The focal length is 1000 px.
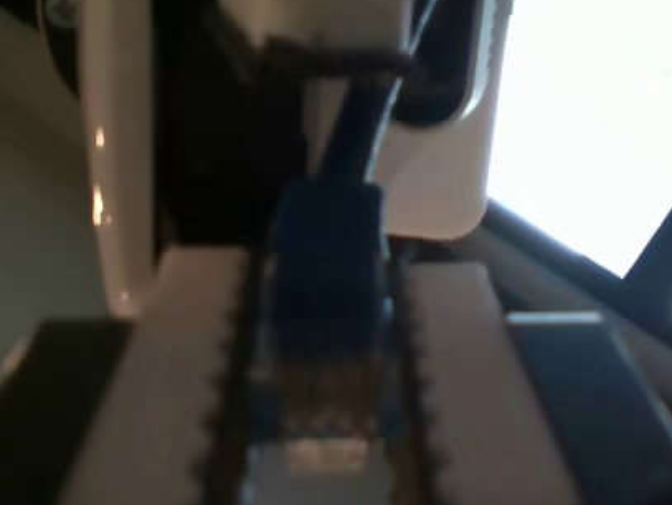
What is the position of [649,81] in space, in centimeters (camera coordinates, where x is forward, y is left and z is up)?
(268.4, -82.9, 45.0)

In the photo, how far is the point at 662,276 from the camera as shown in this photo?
2.780 m

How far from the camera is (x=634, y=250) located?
282.5cm

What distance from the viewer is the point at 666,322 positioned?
9.186ft

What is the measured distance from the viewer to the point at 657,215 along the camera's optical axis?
2.777 metres

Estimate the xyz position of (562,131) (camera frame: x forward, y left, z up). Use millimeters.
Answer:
(2787, -624, 334)

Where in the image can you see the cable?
(329,254)

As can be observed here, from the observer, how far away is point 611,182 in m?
2.782

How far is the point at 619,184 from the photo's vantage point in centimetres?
277.6

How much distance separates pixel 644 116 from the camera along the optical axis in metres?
2.705

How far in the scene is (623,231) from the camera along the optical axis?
2.813m
